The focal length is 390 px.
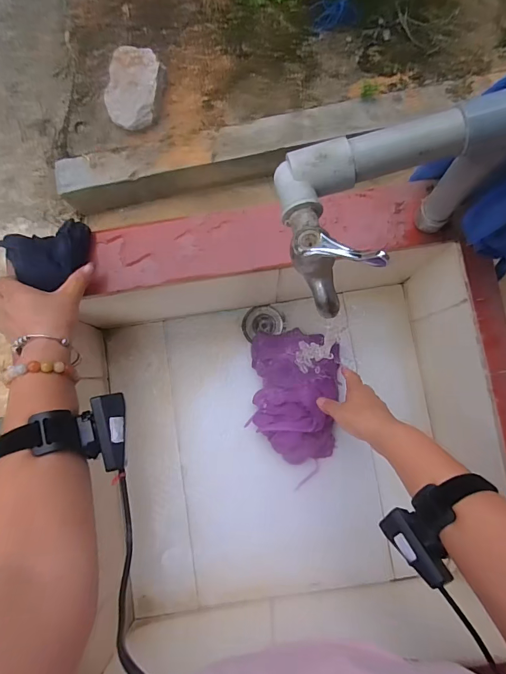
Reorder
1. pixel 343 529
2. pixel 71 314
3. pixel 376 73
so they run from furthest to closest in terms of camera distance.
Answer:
pixel 376 73 > pixel 343 529 > pixel 71 314

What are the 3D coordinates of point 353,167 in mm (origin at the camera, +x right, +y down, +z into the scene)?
(73, -123, 287)

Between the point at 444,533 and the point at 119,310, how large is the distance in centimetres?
53.1

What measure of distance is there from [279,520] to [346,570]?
12.3 centimetres

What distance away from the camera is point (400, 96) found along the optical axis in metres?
1.336

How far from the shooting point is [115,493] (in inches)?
23.33

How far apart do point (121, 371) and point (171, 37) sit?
1379 mm

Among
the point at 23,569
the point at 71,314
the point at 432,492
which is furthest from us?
the point at 71,314

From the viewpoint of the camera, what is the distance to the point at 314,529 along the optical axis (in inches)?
24.23

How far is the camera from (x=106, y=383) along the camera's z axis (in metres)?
0.636

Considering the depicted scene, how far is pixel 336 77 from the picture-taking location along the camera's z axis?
136.5cm

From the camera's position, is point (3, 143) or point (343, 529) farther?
point (3, 143)

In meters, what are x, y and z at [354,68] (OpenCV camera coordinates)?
(0.353, -0.939, 1.378)

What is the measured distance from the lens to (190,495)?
623 millimetres

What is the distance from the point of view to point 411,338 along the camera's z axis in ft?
2.094

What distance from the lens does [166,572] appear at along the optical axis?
604 mm

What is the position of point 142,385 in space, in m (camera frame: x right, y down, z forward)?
(-0.180, 0.079, 0.642)

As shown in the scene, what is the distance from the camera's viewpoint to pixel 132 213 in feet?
5.000

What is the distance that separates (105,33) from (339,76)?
870mm

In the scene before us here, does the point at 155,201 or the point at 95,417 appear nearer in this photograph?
the point at 95,417

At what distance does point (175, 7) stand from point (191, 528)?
169.9cm

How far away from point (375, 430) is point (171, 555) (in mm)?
395

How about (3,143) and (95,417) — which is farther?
(3,143)
